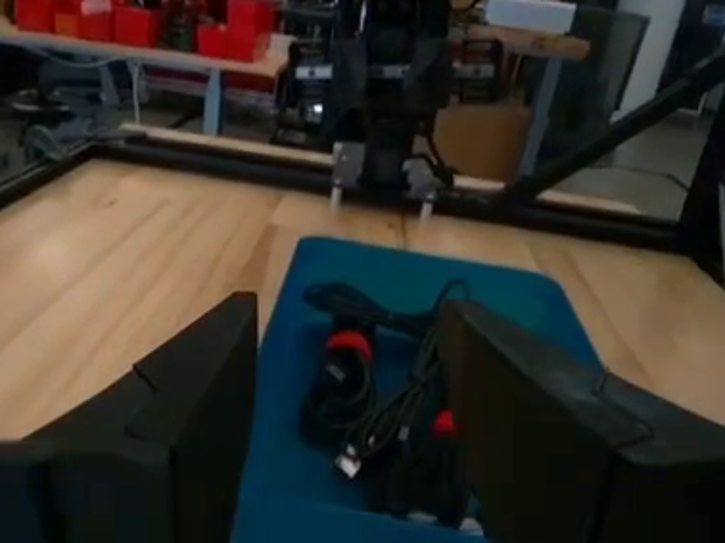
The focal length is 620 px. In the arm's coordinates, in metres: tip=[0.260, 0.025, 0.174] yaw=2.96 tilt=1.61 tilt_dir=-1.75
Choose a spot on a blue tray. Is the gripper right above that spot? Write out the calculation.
Blue tray: pixel (305, 519)
Spot straight below the gripper: below the image
Gap right in the image: about 0.007 m
Gap up in the image: about 0.085 m
Image right, in the arm's axes = (cos(yaw), sin(yaw)) = (cos(2.96), sin(2.96)) = (-0.984, 0.181)
Image up, in the arm's axes = (-sin(yaw), cos(yaw)) = (-0.181, -0.984)
Move = gap right * image right + gap up * image up = 0.007 * (-0.984, 0.181) + 0.085 * (-0.181, -0.984) = (-0.022, -0.082) m
Target = tip + move = (0.260, 0.025) + (-0.022, -0.082) = (0.238, -0.057) m
Length of the move = sqrt((-0.022)^2 + (-0.082)^2) = 0.085 m
Lined up (within 0.02 m)? 0.085 >= 0.02, so no
